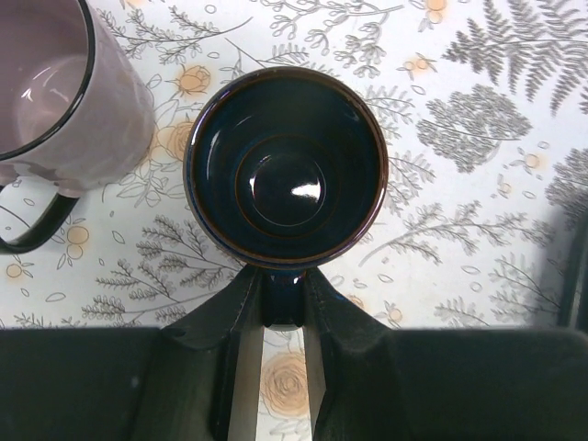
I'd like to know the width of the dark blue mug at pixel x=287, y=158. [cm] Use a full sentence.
For the dark blue mug at pixel x=287, y=158, the width is 6.1 centimetres.
